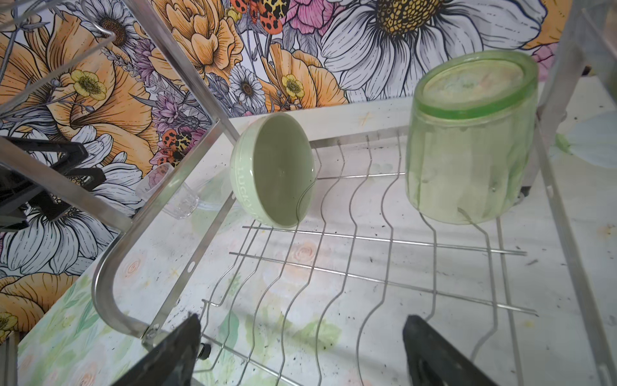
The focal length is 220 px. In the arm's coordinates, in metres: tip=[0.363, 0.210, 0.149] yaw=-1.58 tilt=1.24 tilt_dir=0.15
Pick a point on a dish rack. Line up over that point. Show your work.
Dish rack: pixel (380, 270)
Where the gripper would land: (366, 370)
Offset right in the image ~ 0.032 m
Offset up in the image ~ 0.080 m
Image right, in the arm's axes = (cos(yaw), sin(yaw)) = (cos(-1.58), sin(-1.58)) = (-0.009, -1.000)
Image up, in the arm's axes = (-sin(yaw), cos(yaw)) = (1.000, -0.009)
Move = offset right * image right + offset up * image up = 0.032 * (-0.009, -1.000) + 0.080 * (1.000, -0.009) = (0.080, -0.033) m
New position = tip + move = (0.363, 0.210) + (0.080, -0.033) = (0.443, 0.177) m
Length of the move = sqrt(0.080**2 + (-0.033)**2) = 0.087 m
Lined up to begin with (within 0.02 m)? 0.087 >= 0.02, so no
